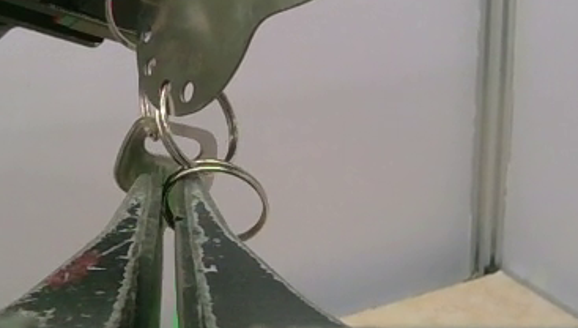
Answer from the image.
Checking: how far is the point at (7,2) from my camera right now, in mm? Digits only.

172

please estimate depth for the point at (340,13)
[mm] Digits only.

800

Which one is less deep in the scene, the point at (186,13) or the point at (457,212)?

point at (186,13)

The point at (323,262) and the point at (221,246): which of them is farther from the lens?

point at (323,262)

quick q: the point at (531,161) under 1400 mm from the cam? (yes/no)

yes

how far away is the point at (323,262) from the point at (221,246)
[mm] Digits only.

806

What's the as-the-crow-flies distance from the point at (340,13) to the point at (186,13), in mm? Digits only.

682

